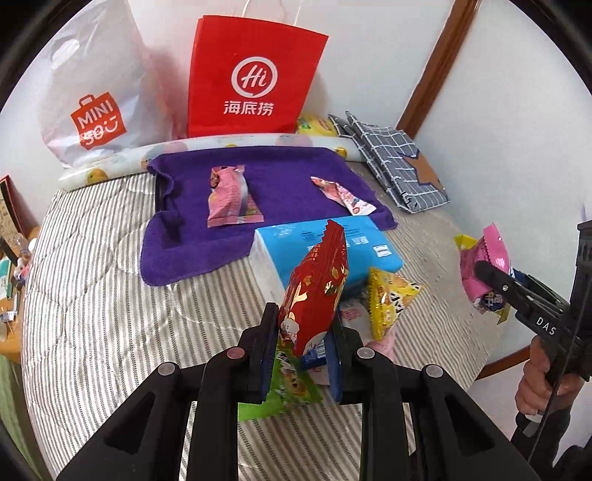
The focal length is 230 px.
> Estimate how far from the lens the surface at column 458, row 89 is. Use a full sentence.
The distance between the camera and the surface at column 458, row 89 comes out to 45.3 centimeters.
> Range to the surface at column 325, row 295? Use a full sentence.
In camera coordinates, the surface at column 325, row 295 has a depth of 9.3 centimeters.
> Estimate how far the surface at column 178, row 86 lies from the surface at column 144, row 398 in the physical scene. Use a full sentence.
A straight line from the surface at column 144, row 398 to the surface at column 178, row 86 would be 53.2 centimeters long.
> At what distance from the camera does the surface at column 144, row 398 appear? Use a full sentence.
Relative to the camera, the surface at column 144, row 398 sits at a depth of 4.6 centimeters.
> Looking at this photo, what's the depth of the surface at column 178, row 86? Use a full sentence.
Seen from the camera, the surface at column 178, row 86 lies at a depth of 33.4 centimeters.
> How far is it from the surface at column 325, row 295 over to the surface at column 368, row 187? Use a full sentence.
Measured point to point, the surface at column 325, row 295 and the surface at column 368, row 187 are 33.1 centimeters apart.
> How far is the surface at column 175, row 341 from where the picture was taken? Use a full sentence.
In this image, the depth of the surface at column 175, row 341 is roughly 18.5 centimeters.
> Say the depth of the surface at column 130, row 217. Use a full sentence.
The surface at column 130, row 217 lies at roughly 25.2 centimeters from the camera.
